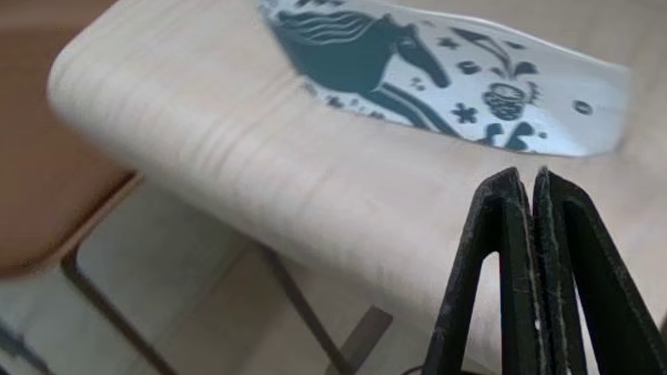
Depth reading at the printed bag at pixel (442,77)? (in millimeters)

395 millimeters.

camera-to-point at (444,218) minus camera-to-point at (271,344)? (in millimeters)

-897 millimeters.

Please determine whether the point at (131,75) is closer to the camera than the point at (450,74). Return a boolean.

False

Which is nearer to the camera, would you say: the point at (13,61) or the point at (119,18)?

The point at (119,18).

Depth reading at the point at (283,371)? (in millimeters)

1265 millimeters.

